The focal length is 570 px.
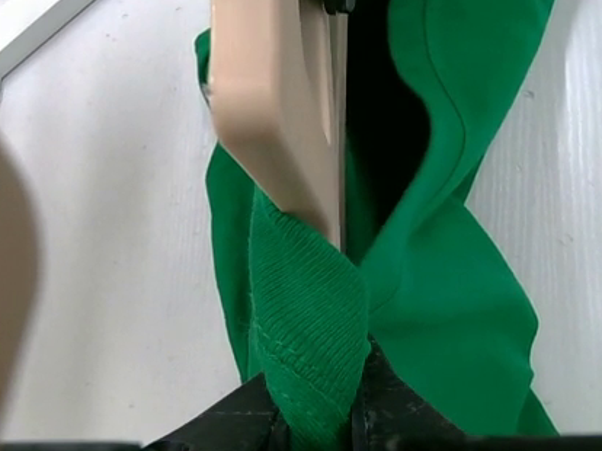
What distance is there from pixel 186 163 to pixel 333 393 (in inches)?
12.79

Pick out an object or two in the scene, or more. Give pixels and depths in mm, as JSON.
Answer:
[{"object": "t-shirt", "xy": [467, 258], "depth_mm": 269}]

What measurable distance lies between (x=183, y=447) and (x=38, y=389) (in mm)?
378

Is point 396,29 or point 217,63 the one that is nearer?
point 217,63

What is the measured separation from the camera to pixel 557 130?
309mm

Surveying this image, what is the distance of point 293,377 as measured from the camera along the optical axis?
0.084 m

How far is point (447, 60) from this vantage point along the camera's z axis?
25.3 centimetres

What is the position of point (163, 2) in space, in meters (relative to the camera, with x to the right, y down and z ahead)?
(-0.096, -0.156, 0.427)

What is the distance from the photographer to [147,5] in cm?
43.2

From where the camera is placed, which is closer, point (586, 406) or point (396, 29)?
point (396, 29)

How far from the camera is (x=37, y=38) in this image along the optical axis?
1.484 feet

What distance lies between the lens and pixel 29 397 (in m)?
0.403

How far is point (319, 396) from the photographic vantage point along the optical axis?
0.276 feet

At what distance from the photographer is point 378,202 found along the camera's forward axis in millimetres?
258

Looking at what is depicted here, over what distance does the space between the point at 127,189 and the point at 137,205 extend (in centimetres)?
1.5

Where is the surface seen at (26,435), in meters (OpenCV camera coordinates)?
(-0.189, 0.146, 0.398)

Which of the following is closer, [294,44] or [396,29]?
[294,44]

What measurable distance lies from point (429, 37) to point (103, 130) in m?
0.262
